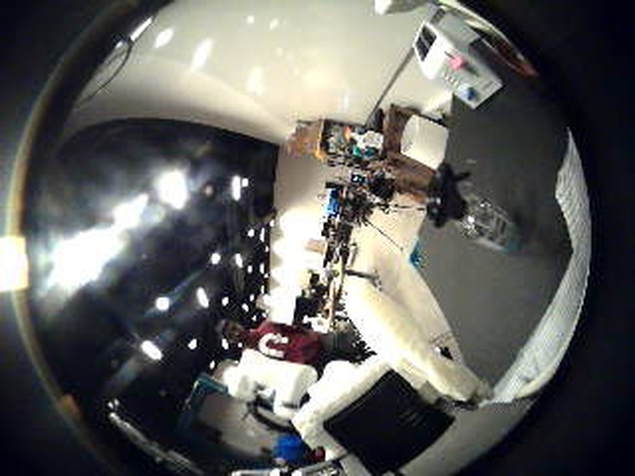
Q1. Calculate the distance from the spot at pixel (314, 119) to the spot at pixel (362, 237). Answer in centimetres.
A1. They're about 317.4 cm apart.

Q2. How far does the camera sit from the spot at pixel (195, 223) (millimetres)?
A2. I'd say 2875 mm.

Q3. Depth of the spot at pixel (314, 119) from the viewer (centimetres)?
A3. Looks like 182.2 cm.

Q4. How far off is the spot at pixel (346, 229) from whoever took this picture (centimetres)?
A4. I'd estimate 548.2 cm.

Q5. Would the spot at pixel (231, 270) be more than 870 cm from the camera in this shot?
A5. no

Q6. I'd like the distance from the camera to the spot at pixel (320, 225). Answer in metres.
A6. Around 5.926 m.

